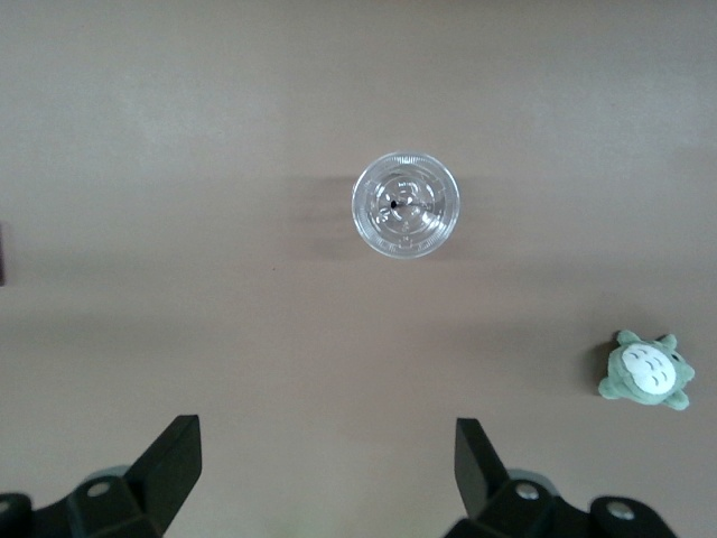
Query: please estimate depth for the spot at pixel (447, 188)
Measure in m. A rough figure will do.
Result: 0.40
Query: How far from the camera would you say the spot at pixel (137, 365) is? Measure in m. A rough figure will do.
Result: 0.59
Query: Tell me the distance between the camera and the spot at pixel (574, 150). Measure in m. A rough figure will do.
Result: 0.52
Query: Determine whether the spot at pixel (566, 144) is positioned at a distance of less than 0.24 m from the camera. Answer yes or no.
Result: no
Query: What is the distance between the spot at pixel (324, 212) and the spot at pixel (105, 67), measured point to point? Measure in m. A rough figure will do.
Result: 0.31
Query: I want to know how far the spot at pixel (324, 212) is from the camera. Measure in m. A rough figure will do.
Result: 0.54
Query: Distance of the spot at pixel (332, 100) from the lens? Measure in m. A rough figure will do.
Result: 0.51
